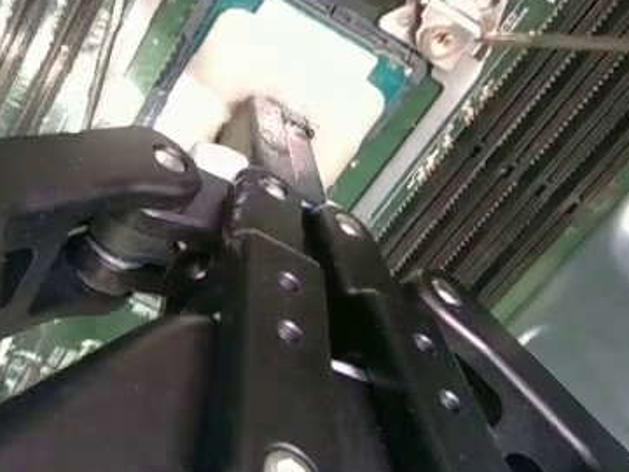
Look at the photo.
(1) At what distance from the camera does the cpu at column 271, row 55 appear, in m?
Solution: Roughly 0.148m from the viewpoint.
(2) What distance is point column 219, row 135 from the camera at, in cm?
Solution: Estimated at 15.9cm.
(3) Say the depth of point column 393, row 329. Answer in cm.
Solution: Depth: 9.8cm.
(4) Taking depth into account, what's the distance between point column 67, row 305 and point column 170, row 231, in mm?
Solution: 19mm or so.
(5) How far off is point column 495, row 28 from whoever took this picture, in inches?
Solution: Looks like 6.2in.
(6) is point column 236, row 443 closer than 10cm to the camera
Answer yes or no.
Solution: yes
